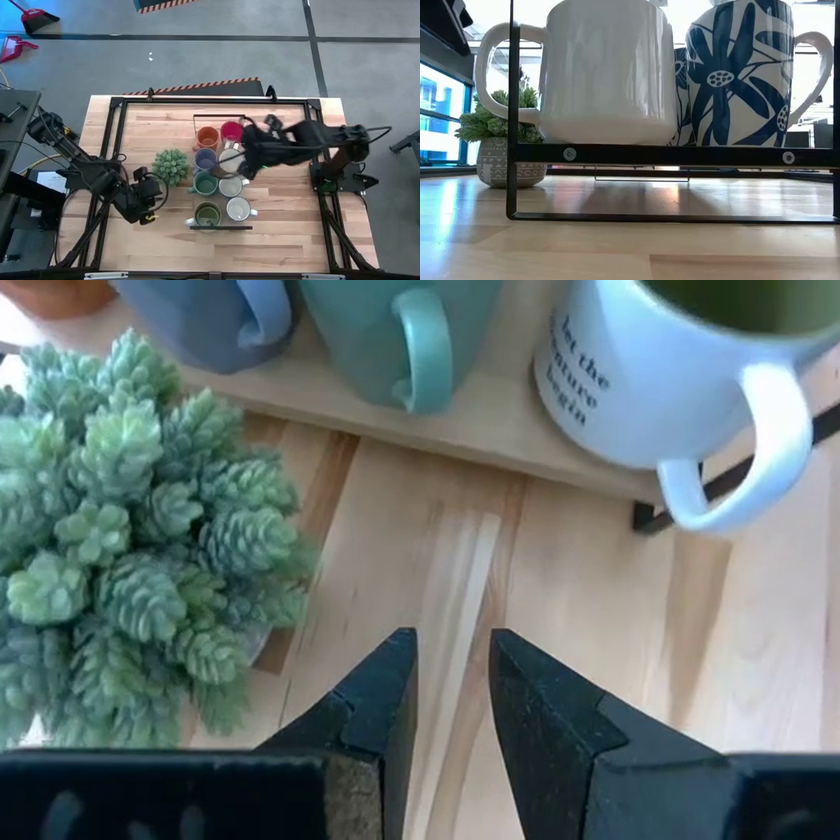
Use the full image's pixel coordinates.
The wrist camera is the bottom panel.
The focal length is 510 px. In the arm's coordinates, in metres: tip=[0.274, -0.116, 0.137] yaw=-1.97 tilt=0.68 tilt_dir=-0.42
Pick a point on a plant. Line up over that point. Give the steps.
Plant: pixel (99, 528)
Going straight down, the gripper lands at: (430, 700)
Gap right in the image ~ -0.097 m
Gap up in the image ~ 0.036 m
Image right, in the arm's axes = (cos(yaw), sin(yaw)) = (cos(-1.97), sin(-1.97)) = (-0.389, -0.921)
Image up, in the arm's axes = (-sin(yaw), cos(yaw)) = (0.921, -0.389)
Move = gap right * image right + gap up * image up = -0.097 * (-0.389, -0.921) + 0.036 * (0.921, -0.389) = (0.071, 0.075) m
Goal = tip + move = (0.274, -0.116) + (0.071, 0.075) = (0.345, -0.041) m
Distance to move = sqrt(0.071**2 + 0.075**2) = 0.103 m
Already lined up (within 0.02 m)? 0.103 >= 0.02, so no
